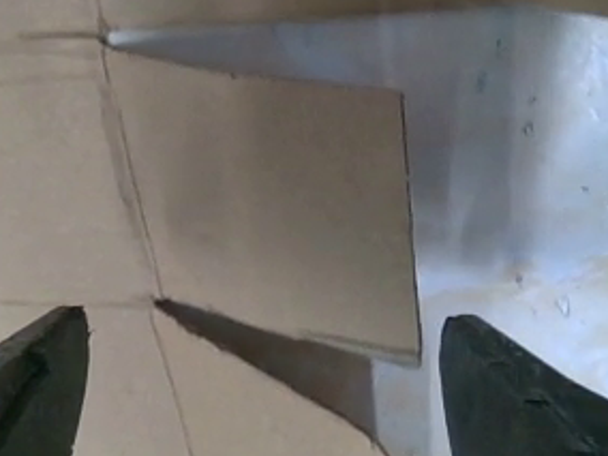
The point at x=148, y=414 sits 0.20 m from the camera.
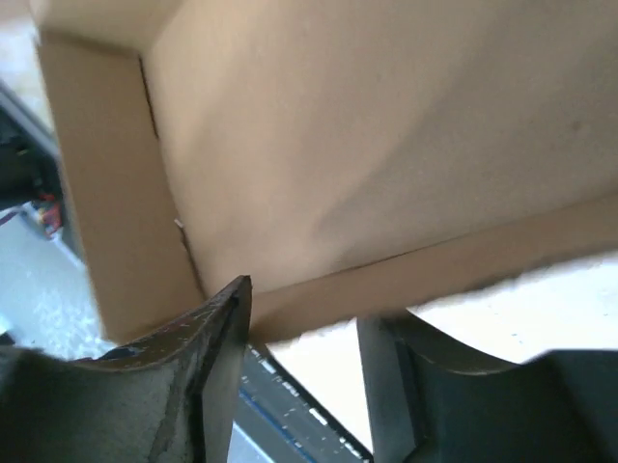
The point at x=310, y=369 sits 0.32 m from the camera.
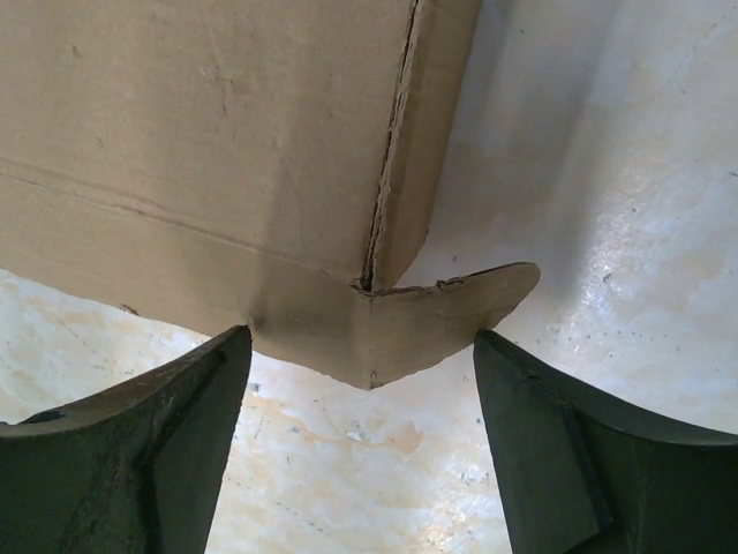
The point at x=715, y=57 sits 0.13 m from the camera.
